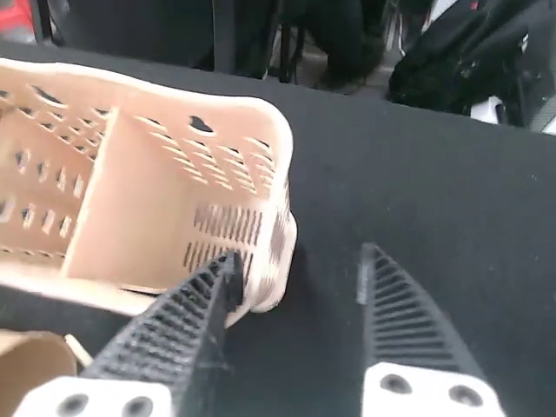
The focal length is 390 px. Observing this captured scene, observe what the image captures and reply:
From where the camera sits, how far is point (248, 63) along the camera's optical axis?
766 millimetres

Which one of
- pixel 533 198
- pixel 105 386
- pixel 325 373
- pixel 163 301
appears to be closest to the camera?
pixel 105 386

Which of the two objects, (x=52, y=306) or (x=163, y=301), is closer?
(x=163, y=301)

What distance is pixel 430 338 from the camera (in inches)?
3.64

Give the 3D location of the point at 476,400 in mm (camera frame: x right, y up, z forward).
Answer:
(36, -37, 75)

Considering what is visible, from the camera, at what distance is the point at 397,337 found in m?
0.09

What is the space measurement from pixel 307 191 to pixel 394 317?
0.21m

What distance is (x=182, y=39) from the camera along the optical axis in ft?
2.18

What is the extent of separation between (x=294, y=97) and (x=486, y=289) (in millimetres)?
227

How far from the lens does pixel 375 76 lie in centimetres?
115.4

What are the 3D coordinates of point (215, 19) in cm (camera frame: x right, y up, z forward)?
(-11.6, 30.7, 63.9)

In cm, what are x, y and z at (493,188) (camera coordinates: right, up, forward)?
(16.8, 1.6, 32.0)

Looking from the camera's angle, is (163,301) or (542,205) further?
(542,205)

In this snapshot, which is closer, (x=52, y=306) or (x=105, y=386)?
(x=105, y=386)

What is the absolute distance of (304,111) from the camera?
35.6cm

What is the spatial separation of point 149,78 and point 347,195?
0.725 ft

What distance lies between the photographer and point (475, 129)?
352 millimetres

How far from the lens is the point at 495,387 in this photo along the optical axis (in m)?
0.24

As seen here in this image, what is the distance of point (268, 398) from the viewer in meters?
0.23

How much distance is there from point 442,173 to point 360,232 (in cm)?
9.3

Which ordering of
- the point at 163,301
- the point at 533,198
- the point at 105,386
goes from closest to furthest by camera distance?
the point at 105,386 → the point at 163,301 → the point at 533,198

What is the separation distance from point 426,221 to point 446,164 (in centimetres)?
6.1

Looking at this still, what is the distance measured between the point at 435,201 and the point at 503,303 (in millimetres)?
87
